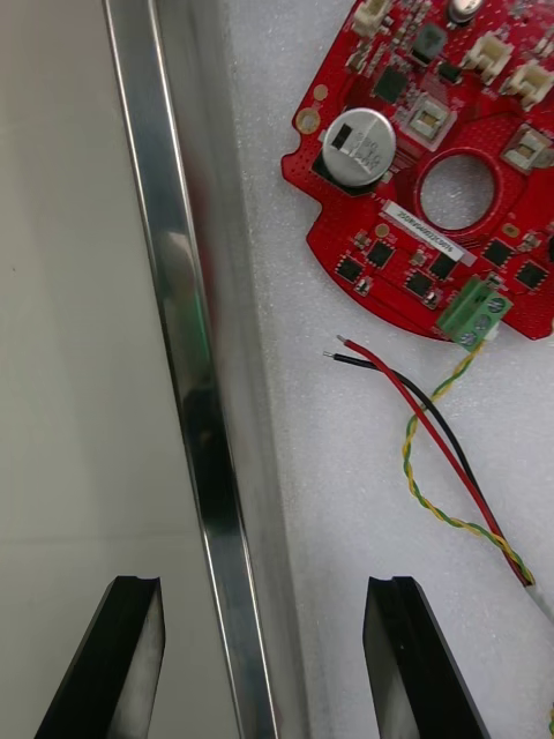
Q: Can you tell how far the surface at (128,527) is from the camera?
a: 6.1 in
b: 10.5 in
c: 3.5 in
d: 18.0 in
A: a: 6.1 in
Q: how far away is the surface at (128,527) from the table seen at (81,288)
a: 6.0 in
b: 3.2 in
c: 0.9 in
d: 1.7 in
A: b: 3.2 in
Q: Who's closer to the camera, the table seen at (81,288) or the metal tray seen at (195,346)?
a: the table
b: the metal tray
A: b: the metal tray
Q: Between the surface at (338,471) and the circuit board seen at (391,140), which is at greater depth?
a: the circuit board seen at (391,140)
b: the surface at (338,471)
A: b: the surface at (338,471)
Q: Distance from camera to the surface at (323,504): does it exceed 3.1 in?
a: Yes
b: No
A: a: Yes
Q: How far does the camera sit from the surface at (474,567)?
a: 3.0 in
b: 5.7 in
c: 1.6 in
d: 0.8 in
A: b: 5.7 in
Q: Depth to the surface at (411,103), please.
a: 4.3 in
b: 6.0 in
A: a: 4.3 in
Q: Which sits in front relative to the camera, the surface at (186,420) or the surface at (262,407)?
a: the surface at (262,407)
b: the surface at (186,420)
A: b: the surface at (186,420)
